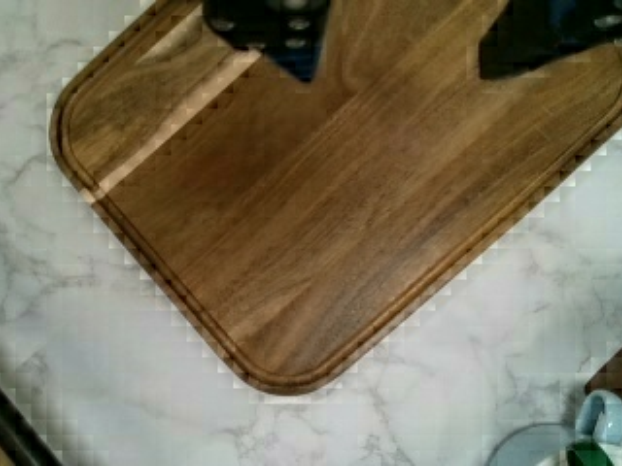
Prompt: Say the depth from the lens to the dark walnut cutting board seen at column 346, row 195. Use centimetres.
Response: 45.5 centimetres.

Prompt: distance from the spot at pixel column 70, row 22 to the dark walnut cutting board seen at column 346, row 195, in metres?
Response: 0.268 metres.

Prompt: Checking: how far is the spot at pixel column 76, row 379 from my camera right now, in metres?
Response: 0.464 metres.

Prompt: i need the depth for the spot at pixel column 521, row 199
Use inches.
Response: 17.8 inches.

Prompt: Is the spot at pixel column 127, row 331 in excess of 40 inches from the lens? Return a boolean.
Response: False

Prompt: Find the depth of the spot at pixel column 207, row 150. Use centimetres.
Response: 46.3 centimetres.

